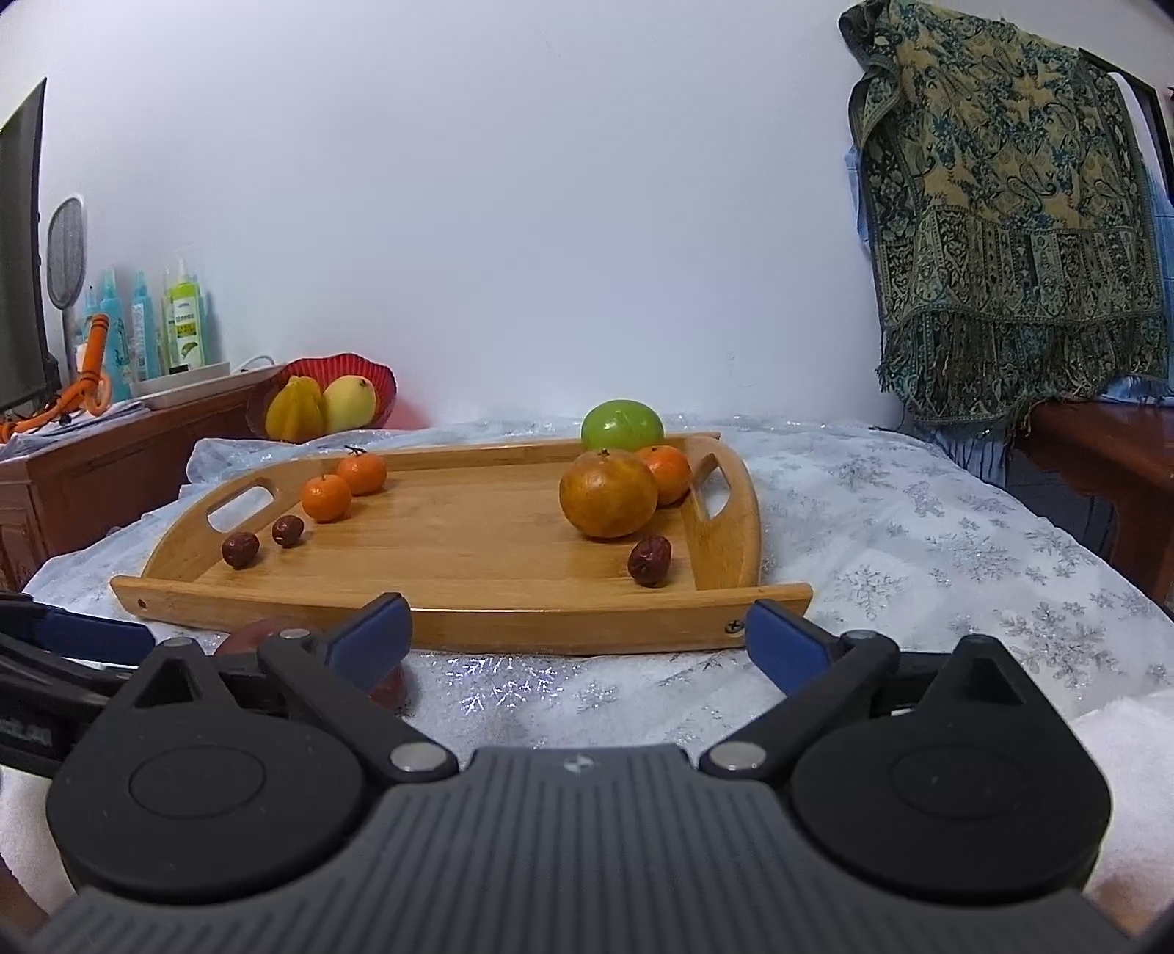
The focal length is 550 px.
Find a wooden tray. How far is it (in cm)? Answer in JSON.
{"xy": [467, 531], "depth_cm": 32.9}
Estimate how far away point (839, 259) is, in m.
0.685
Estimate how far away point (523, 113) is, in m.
0.683
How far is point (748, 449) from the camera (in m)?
0.493
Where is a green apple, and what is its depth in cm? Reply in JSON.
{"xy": [629, 425], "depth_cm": 36.3}
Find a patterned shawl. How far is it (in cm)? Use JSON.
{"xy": [1004, 173], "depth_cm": 51.4}
